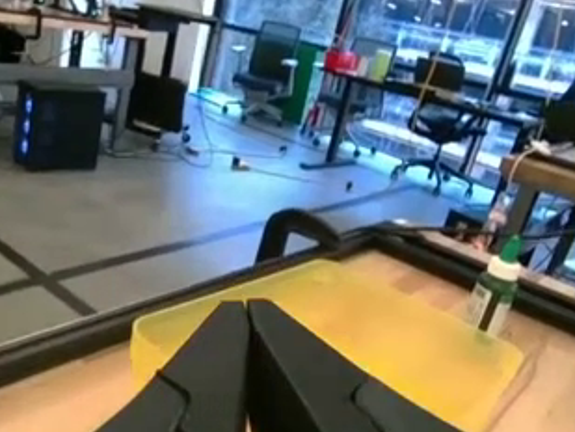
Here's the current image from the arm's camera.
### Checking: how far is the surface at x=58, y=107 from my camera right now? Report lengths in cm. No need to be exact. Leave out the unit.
347

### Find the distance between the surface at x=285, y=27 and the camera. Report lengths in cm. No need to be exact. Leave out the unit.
527

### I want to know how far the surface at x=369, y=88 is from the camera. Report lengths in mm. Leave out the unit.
4947

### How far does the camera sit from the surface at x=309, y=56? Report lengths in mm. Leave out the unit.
5234

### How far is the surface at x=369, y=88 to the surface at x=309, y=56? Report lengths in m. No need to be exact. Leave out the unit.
0.64

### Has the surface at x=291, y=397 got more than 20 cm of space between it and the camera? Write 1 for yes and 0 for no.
0

